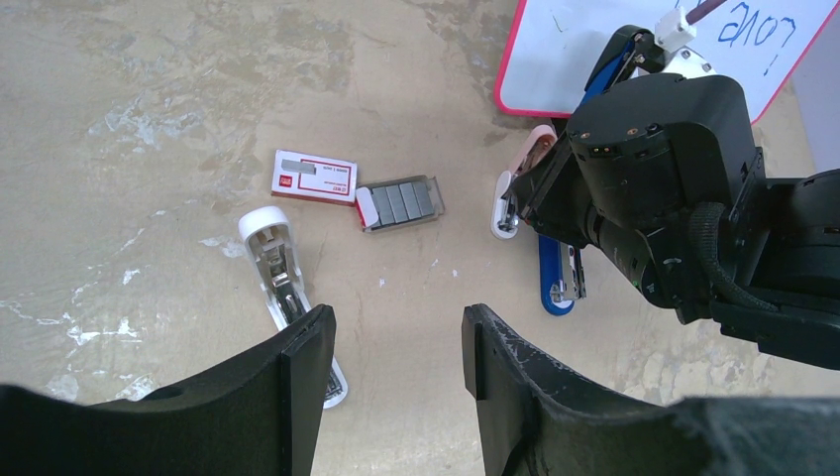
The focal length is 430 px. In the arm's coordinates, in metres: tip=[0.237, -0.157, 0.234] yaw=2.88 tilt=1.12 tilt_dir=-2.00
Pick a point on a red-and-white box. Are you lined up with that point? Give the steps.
Red-and-white box: pixel (313, 178)
Spot straight below the gripper: (324, 338)
Gap right in the picture ≈ -0.020 m
Gap up in the picture ≈ 0.130 m
Picture right, in the arm's axes = (cos(yaw), sin(yaw)) = (cos(2.88), sin(2.88)) = (-0.966, 0.259)
Picture up, in the arm's axes = (-sin(yaw), cos(yaw)) = (-0.259, -0.966)
Move = gap right · picture right + gap up · picture up = -0.020 · (-0.966, 0.259) + 0.130 · (-0.259, -0.966) = (-0.014, -0.131) m
Goal = tip + move = (0.237, -0.157) + (-0.014, -0.131) = (0.223, -0.288) m
Distance to move = √((-0.014)² + (-0.131)²) = 0.132 m
Lined up (within 0.02 m)? 0.132 ≥ 0.02, so no
